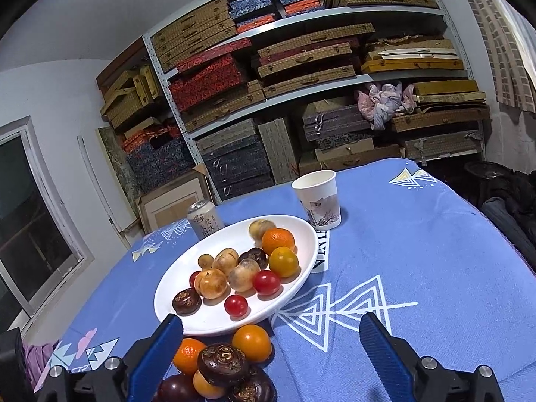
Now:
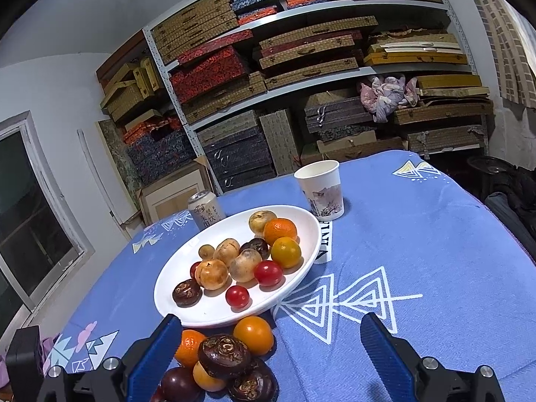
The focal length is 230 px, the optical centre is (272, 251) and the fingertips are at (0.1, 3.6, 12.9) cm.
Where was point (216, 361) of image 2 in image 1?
[216, 370]
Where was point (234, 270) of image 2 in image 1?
[233, 280]
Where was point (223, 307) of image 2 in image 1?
[222, 315]
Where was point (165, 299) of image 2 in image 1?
[165, 307]
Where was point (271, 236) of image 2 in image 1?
[269, 246]
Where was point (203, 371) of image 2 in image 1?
[203, 380]
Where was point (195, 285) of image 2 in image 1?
[195, 294]
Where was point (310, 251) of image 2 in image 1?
[307, 260]
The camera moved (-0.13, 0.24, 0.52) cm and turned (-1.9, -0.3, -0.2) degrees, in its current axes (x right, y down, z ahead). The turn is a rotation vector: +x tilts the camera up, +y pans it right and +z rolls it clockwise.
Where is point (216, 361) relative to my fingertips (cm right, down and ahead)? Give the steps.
Same point in image 1: (216, 370)
Lens distortion: too large to triangulate
Depth by eye ≈ 16.0 cm
Right of the camera ≈ -4.3 cm
Down from the camera ≈ 8.5 cm
From the fingertips = (right, down, depth) - fingertips = (-4.3, 8.5, 16.0) - (0.1, 3.6, 12.9) = (-4.4, 4.9, 3.1) cm
Between the fingers? no
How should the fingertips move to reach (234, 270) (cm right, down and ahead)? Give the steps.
Same point in image 1: (233, 280)
Lens distortion: small
With the camera's turn undone = (233, 280) rotated by (1.9, 0.3, 0.2) degrees = (234, 272)
Shift in y = 272 - 270 = 2 px, too small to triangulate
Depth by eye ≈ 27.3 cm
Right of the camera = (x - centre x) * depth / focal length = (234 - 272) * 27.3 / 230 = -4.5 cm
Down from the camera = (y - centre y) * depth / focal length = (270 - 251) * 27.3 / 230 = 2.3 cm
From the fingertips = (right, down, depth) - fingertips = (-4.5, 2.3, 27.3) - (0.1, 3.6, 12.9) = (-4.6, -1.3, 14.4) cm
Between the fingers? no
